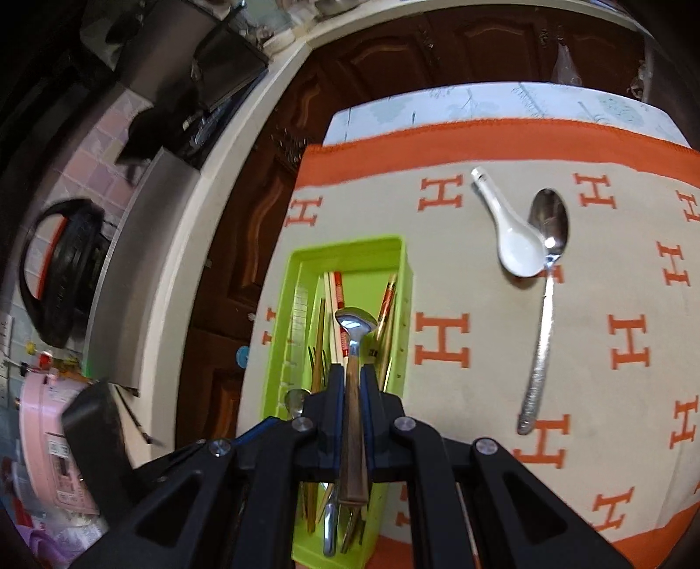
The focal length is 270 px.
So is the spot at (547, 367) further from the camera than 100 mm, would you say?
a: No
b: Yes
b: Yes
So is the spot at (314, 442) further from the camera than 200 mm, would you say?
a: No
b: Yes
a: No
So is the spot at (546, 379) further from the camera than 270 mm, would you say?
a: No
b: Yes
a: No
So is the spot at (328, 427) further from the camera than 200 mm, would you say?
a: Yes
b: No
b: No
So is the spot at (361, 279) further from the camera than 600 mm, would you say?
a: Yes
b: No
b: No
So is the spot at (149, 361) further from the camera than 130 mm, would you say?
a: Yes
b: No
a: Yes
